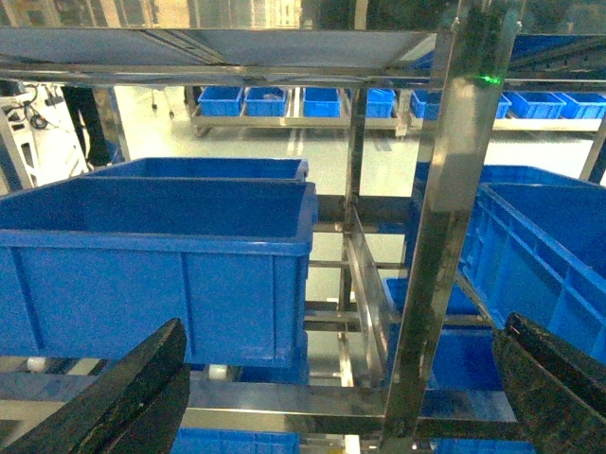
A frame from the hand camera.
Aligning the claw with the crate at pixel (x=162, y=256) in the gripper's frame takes 16.9 cm to the left and 15.9 cm down.
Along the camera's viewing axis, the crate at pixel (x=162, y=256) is 41.4 cm out.
